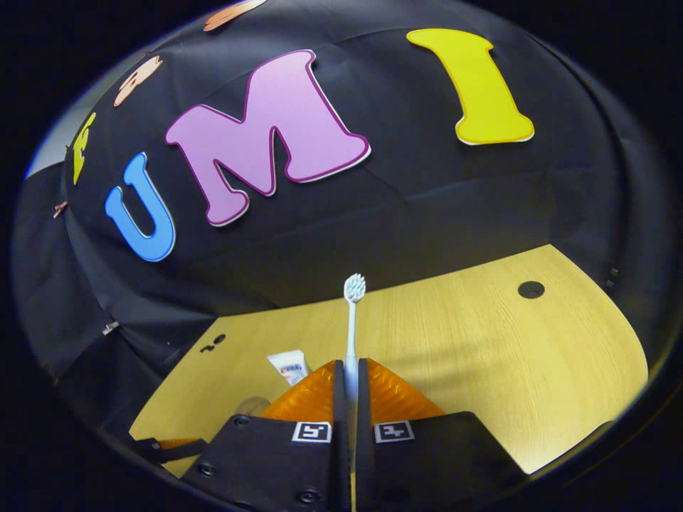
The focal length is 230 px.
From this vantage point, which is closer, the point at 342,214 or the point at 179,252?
the point at 342,214

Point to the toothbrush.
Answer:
[352,344]

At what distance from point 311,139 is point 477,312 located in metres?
0.441

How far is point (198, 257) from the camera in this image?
0.520 meters

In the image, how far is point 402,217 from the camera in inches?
16.10

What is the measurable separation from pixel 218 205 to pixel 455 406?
568 millimetres

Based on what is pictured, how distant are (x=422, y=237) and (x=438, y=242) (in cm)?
3.7

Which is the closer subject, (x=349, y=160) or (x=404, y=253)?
(x=349, y=160)

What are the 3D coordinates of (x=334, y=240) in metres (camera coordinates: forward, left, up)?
(0.457, 0.014, 0.036)

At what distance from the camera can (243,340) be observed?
0.570 metres

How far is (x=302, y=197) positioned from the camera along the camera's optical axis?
40.3cm

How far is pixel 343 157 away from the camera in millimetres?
352

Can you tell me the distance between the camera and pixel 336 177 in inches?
14.78

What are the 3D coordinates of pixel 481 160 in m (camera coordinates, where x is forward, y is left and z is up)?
(0.317, -0.245, 0.195)

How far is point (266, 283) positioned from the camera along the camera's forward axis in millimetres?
562

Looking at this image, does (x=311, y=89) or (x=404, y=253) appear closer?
(x=311, y=89)

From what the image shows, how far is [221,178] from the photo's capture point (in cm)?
38.3

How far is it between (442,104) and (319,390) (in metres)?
0.439

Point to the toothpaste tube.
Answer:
(289, 366)
